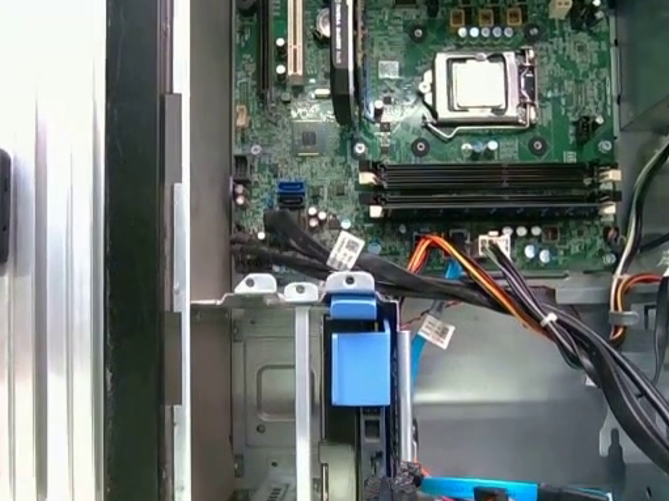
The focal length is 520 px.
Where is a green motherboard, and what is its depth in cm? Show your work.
Position in the image: (551, 21)
Edge pixels: (235, 123), (614, 123)
Size in the image = 614 - 235 = 379 px
Actual size ≈ 24.5 cm
Depth = focal length * actual size / size in the image = 520 * 24.5 / 379 = 33.6 cm
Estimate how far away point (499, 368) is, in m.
0.346
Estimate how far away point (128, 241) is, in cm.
17.2
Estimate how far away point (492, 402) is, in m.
0.345
